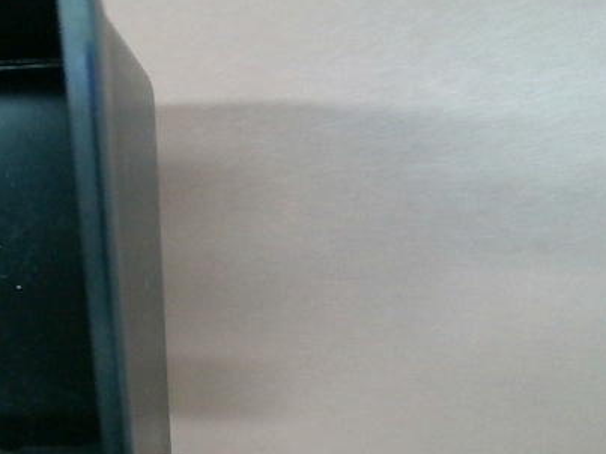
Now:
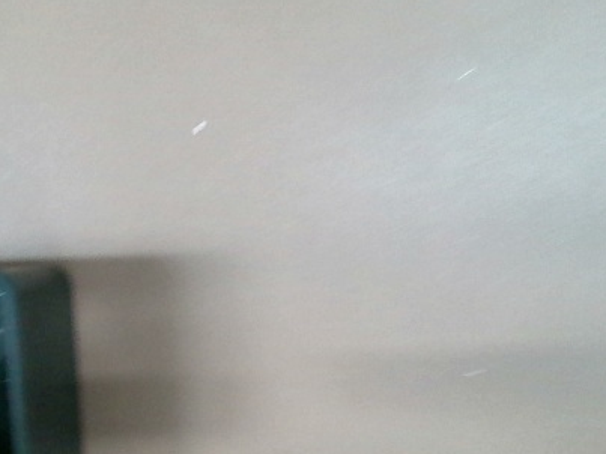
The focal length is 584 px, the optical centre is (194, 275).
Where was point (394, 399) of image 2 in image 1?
[559, 338]
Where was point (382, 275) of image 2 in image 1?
[580, 166]
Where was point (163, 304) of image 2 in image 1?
[262, 174]
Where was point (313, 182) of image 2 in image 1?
[508, 17]
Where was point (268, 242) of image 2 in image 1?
[426, 100]
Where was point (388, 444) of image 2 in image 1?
[538, 396]
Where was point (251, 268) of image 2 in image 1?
[396, 135]
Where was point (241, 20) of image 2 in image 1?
out of view
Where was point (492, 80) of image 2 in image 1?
out of view
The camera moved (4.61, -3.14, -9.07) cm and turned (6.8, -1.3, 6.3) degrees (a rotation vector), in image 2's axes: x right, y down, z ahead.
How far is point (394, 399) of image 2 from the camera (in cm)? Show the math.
Match in image 1: (559, 338)
Lens distortion: small
Corrected for the turn = (559, 338) rotated by (-6.8, 1.3, -6.3) degrees = (593, 368)
Parallax in x = 593 - 394 = 199 px
Pixels from centre = 593 - 194 = 399 px
Depth = (focal length × move right - pixels from centre × move ahead) / parallax = (584 × 4.61 - 399 × (-9.07)) / 199 = (2692.24 - (-3618.93)) / 199 = 6311.17 / 199 = 31.7 cm
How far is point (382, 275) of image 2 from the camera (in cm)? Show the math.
Match in image 1: (580, 166)
Lens distortion: small
Corrected for the turn = (580, 166) rotated by (-6.8, 1.3, -6.3) degrees = (581, 193)
Parallax in x = 581 - 382 = 199 px
Pixels from centre = 581 - 194 = 387 px
Depth = (focal length × move right - pixels from centre × move ahead) / parallax = (584 × 4.61 - 387 × (-9.07)) / 199 = (2692.24 - (-3510.09)) / 199 = 6202.33 / 199 = 31.2 cm
